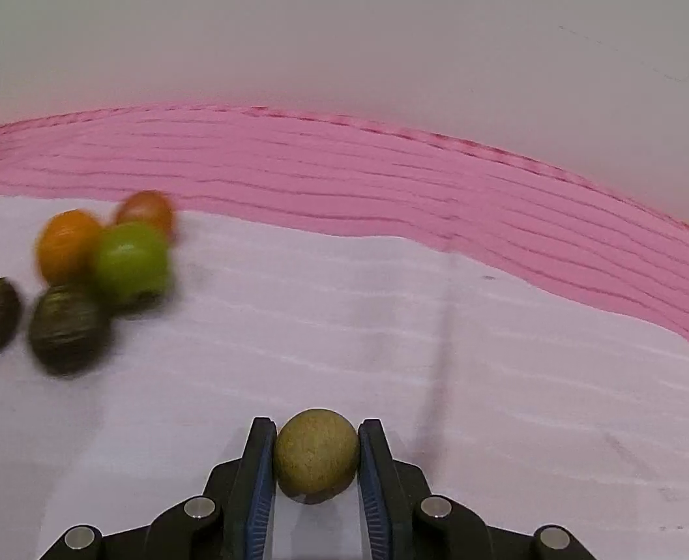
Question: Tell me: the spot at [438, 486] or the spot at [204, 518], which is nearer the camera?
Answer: the spot at [204, 518]

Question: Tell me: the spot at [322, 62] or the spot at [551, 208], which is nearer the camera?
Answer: the spot at [551, 208]

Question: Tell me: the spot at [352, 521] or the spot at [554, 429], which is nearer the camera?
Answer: the spot at [352, 521]

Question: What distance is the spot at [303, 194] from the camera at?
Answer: 22.6 centimetres

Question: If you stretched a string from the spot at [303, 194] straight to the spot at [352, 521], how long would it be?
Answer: 17.3 centimetres

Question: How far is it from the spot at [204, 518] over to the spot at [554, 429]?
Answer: 12.7 centimetres

